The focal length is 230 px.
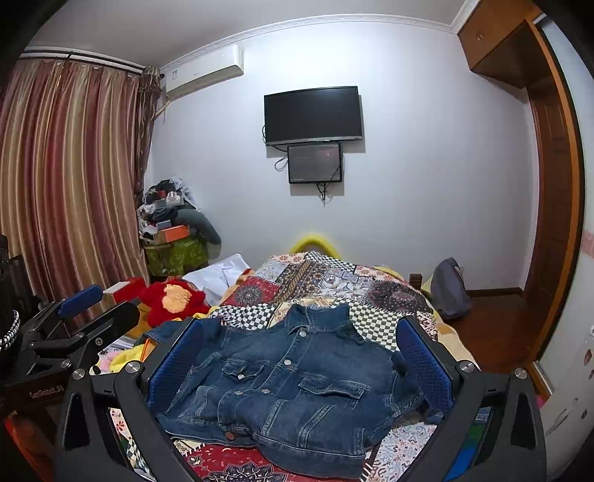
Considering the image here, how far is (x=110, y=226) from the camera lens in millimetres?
1419

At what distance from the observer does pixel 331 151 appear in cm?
153.7

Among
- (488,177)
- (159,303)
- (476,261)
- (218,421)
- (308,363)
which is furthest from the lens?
(476,261)

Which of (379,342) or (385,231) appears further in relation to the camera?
(385,231)

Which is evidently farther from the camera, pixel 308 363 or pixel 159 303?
pixel 159 303

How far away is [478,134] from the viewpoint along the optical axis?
125.6 centimetres

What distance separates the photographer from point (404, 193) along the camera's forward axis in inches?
61.83

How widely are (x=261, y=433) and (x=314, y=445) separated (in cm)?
7.7

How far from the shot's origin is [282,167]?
1.729 m

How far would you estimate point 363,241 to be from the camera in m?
1.757

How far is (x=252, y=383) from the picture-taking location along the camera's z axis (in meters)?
0.438

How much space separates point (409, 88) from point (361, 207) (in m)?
1.091

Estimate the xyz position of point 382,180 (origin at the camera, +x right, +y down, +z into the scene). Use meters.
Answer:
(0.620, -0.524, 1.585)

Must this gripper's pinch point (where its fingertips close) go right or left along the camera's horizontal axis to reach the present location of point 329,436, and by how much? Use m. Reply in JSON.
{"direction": "right", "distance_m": 0.036}

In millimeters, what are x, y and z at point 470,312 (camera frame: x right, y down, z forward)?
(1365, 501, 1399)

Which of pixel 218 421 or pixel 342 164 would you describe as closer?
pixel 218 421

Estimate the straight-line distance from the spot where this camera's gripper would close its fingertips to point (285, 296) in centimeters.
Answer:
75.2

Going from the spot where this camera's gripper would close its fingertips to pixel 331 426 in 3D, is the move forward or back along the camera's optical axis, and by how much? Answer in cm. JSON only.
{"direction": "forward", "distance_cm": 11.3}

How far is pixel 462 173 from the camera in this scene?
1.398m

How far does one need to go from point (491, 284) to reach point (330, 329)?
1.971m

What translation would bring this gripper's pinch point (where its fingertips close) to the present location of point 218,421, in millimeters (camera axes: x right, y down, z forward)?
(-133, 241, 147)

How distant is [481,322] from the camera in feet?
4.130

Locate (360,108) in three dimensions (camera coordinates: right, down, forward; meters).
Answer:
(0.455, -1.073, 1.444)

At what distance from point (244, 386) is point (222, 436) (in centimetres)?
16.7

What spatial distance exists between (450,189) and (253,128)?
5.482ft

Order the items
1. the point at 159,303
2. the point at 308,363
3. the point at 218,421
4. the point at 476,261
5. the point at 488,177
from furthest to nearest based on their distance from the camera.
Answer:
the point at 476,261 > the point at 488,177 > the point at 159,303 > the point at 308,363 > the point at 218,421

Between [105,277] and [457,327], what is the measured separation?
2712 millimetres
